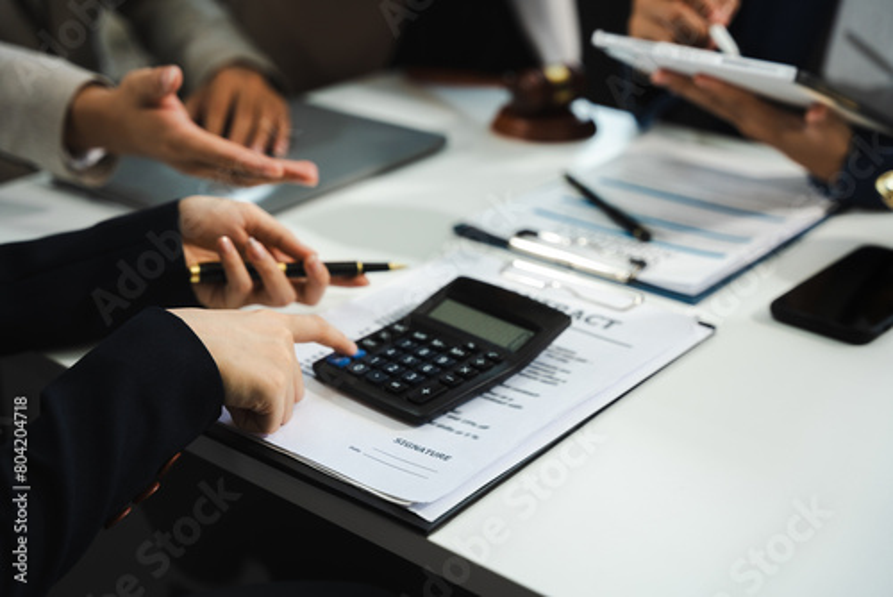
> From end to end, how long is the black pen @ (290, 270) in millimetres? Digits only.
140
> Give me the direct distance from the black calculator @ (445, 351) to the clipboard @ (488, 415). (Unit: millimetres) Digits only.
56
